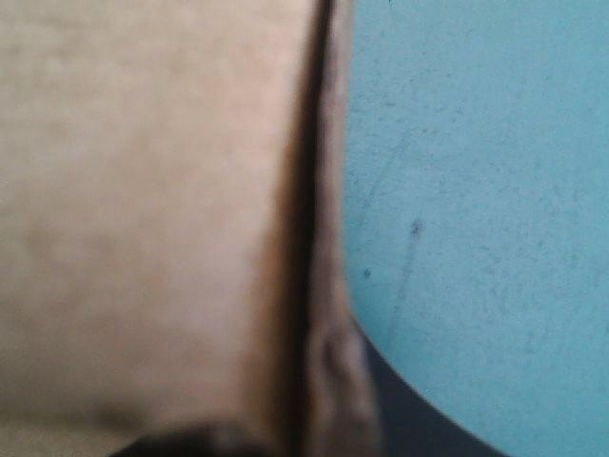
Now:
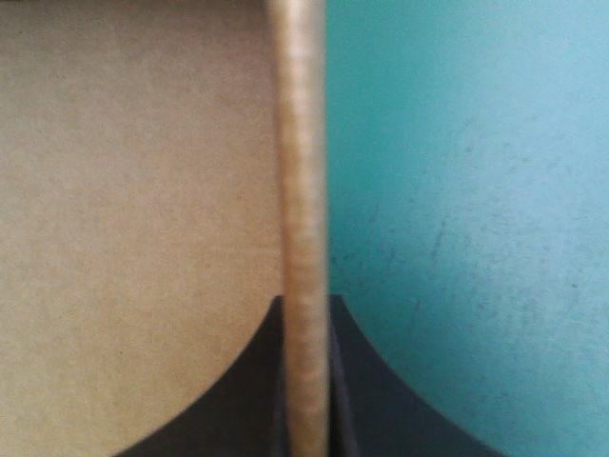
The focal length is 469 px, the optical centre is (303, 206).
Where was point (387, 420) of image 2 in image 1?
on the gripper
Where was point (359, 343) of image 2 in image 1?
on the gripper
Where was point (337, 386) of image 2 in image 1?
on the gripper
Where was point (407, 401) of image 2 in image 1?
on the gripper
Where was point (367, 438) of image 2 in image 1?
on the gripper
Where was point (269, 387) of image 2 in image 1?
on the gripper
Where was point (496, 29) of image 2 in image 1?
out of view
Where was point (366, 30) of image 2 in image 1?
out of view
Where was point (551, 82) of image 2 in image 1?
out of view
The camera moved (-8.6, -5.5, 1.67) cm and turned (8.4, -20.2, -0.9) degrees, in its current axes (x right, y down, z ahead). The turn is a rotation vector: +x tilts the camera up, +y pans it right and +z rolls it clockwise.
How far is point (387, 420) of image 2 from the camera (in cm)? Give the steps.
Same point in image 1: it moves with the camera, so can't triangulate
Depth ≈ 6.9 cm
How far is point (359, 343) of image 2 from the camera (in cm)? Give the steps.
Same point in image 1: it moves with the camera, so can't triangulate
Depth ≈ 9.4 cm
